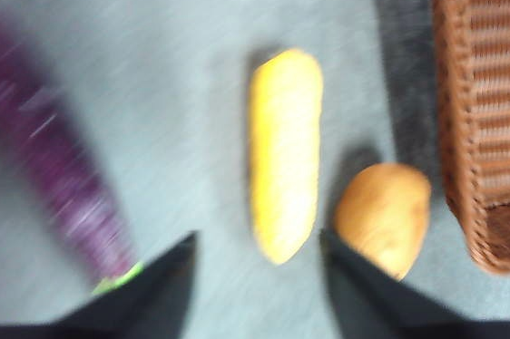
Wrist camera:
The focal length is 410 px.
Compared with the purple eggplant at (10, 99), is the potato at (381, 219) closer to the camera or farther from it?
farther
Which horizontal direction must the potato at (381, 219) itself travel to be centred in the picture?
left
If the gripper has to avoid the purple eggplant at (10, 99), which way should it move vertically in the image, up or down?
down
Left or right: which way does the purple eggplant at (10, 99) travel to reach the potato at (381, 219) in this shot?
right
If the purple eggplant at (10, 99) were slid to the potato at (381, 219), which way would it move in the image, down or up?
down
